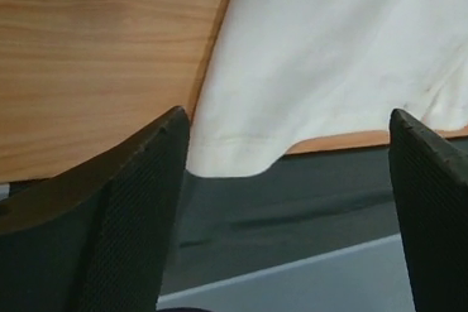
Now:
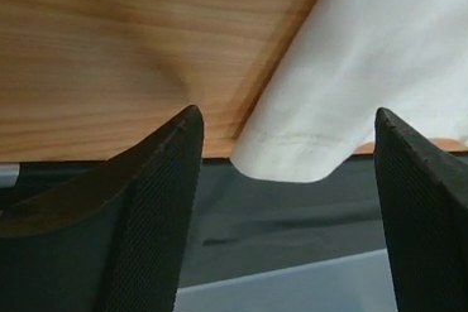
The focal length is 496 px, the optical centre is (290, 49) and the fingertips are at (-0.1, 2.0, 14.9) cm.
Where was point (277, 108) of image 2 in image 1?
[208, 115]
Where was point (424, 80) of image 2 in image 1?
[328, 80]
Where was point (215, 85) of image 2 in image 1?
[156, 102]
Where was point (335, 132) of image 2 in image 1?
[263, 130]
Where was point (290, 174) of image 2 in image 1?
[232, 171]
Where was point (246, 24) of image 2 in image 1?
[169, 52]
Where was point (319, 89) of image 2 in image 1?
[241, 96]
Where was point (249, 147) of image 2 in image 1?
[195, 150]
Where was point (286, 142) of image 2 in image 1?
[223, 143]
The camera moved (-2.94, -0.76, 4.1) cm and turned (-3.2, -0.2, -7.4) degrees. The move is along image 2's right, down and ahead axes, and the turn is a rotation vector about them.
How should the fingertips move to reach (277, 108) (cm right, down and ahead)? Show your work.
Same point in image 1: (208, 115)
Lens distortion: small
With the camera's turn undone = (208, 115) rotated by (3.2, 0.2, 7.4) degrees = (204, 76)
Disparity in x = 204 - 277 = -73 px
Pixels from centre = 204 - 290 = -86 px
Depth = (focal length * move right - pixels from centre * move ahead) / disparity = (496 * (-2.94) - (-86) * 4.1) / (-73) = (-1458.24 - (-352.6)) / (-73) = -1105.64 / (-73) = 15.1 cm
Right of the camera = (x - centre x) * depth / focal length = (277 - 290) * 15.1 / 496 = -0.4 cm
Down from the camera = (y - centre y) * depth / focal length = (108 - 49) * 15.1 / 496 = 1.8 cm
From the fingertips = (right, down, depth) - fingertips = (-0.4, 1.8, 15.1) - (-0.1, 2.0, 14.9) = (-0.3, -0.2, 0.2) cm
Is that point where the fingertips would close? yes
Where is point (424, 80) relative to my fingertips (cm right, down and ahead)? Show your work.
Same point in image 1: (328, 80)
Lens distortion: small
With the camera's turn undone = (328, 80) rotated by (3.2, 0.2, 7.4) degrees = (327, 57)
Disparity in x = 327 - 424 = -97 px
Pixels from centre = 327 - 290 = 37 px
Depth = (focal length * move right - pixels from centre * move ahead) / disparity = (496 * (-2.94) - 37 * 4.1) / (-97) = (-1458.24 - 151.7) / (-97) = -1609.94 / (-97) = 16.6 cm
Right of the camera = (x - centre x) * depth / focal length = (424 - 290) * 16.6 / 496 = 4.5 cm
Down from the camera = (y - centre y) * depth / focal length = (80 - 49) * 16.6 / 496 = 1.0 cm
From the fingertips = (right, down, depth) - fingertips = (4.5, 1.0, 16.6) - (-0.1, 2.0, 14.9) = (4.6, -1.0, 1.7) cm
Is that point where the fingertips would close? no
